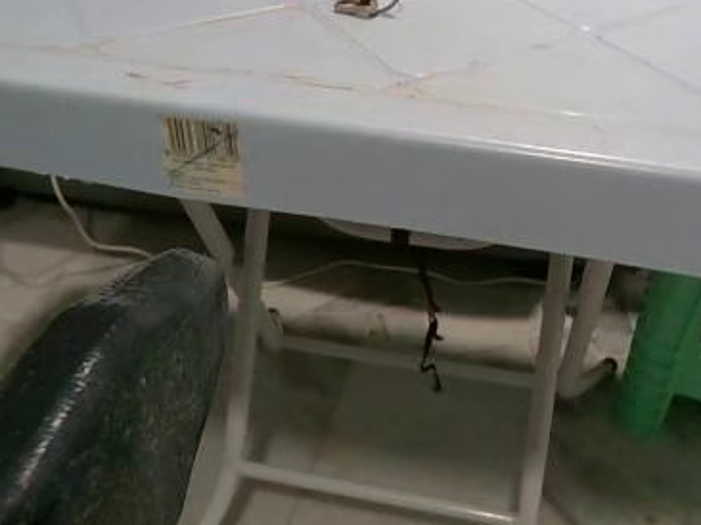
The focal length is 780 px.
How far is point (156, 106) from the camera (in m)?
0.296
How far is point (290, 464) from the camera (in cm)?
103.6
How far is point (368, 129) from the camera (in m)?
0.281
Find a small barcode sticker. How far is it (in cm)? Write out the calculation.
Pixel: (200, 144)
Endpoints: (203, 121), (203, 194)
Span in the image = 194 - 121 = 73 px
Physical span ~ 2.8 cm
Distance = focal length * physical span / span in the image = 780 * 2.8 / 73 = 29.9 cm
